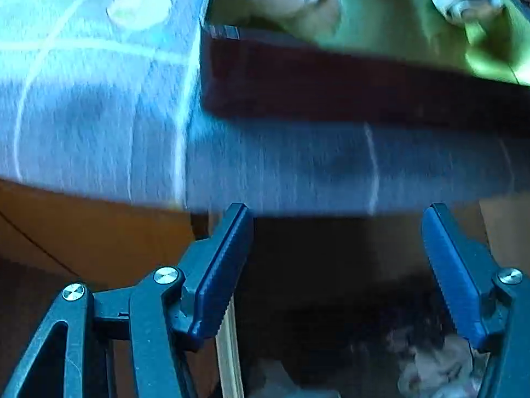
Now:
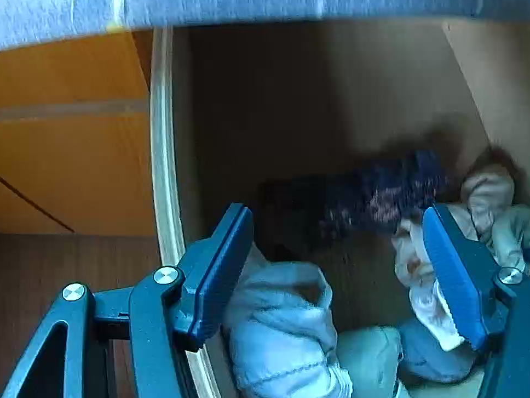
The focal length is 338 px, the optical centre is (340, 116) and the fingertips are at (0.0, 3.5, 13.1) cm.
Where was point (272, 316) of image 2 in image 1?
out of view
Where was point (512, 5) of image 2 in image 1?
out of view
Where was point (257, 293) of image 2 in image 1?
out of view
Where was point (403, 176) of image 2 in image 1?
[416, 313]
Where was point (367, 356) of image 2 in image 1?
out of view
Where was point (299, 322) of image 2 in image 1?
out of view
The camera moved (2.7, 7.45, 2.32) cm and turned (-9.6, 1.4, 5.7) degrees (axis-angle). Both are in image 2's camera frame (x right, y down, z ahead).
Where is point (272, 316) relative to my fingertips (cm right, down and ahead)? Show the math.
Same point in image 1: out of view, so can't triangulate
Estimated depth ≈ 18.0 cm
Right of the camera ≈ -4.2 cm
Down from the camera ≈ 12.4 cm
From the fingertips = (right, down, depth) − fingertips = (-4.2, 12.4, 18.0) − (0.0, 3.5, 13.1) = (-4.2, 8.9, 4.9) cm
Would the fingertips close on that exact spot? no
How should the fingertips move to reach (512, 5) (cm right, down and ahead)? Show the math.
Same point in image 1: out of view, so can't triangulate
Estimated depth ≈ 21.5 cm
Right of the camera ≈ 12.6 cm
Down from the camera ≈ -8.1 cm
From the fingertips = (right, down, depth) − fingertips = (12.6, -8.1, 21.5) − (0.0, 3.5, 13.1) = (12.6, -11.6, 8.4) cm
Would the fingertips close on that exact spot? no
